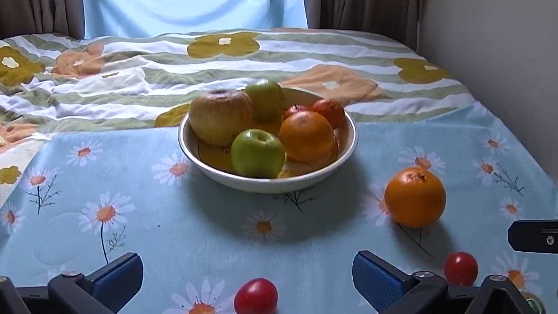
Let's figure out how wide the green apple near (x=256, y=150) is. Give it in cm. 5.2 cm.
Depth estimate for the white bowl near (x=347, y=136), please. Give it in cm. 37.4 cm.
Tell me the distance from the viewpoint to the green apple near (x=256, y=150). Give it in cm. 31.5 cm.
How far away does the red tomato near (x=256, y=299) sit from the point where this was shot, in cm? 22.9 cm.
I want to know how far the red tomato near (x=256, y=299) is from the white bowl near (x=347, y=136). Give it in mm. 225 mm.
